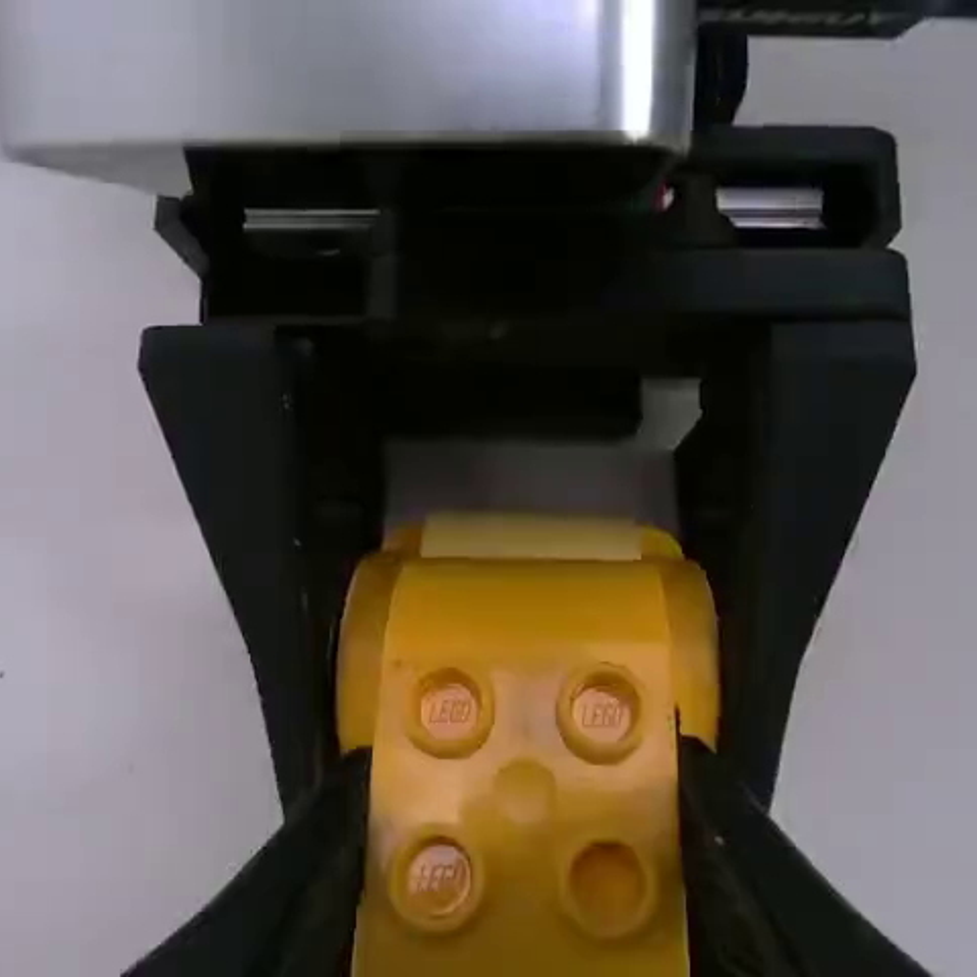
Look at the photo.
Measured at the fingertips, my distance to the studded yellow block located at x=524, y=794 is 1.4 cm.
